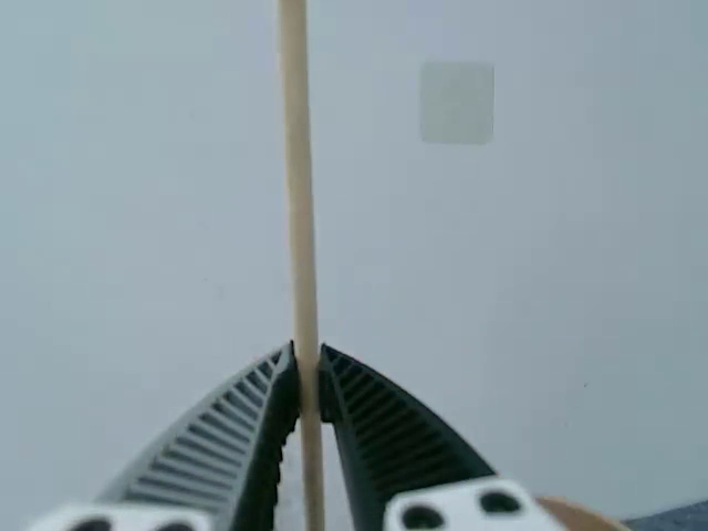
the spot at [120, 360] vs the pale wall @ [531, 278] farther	the pale wall @ [531, 278]
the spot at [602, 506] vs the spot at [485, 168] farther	the spot at [602, 506]
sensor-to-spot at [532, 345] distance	392 millimetres
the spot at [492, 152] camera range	368 millimetres
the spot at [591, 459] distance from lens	417 millimetres
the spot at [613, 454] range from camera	421 millimetres
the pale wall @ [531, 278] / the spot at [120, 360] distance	299 millimetres
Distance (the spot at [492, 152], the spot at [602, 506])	314 millimetres
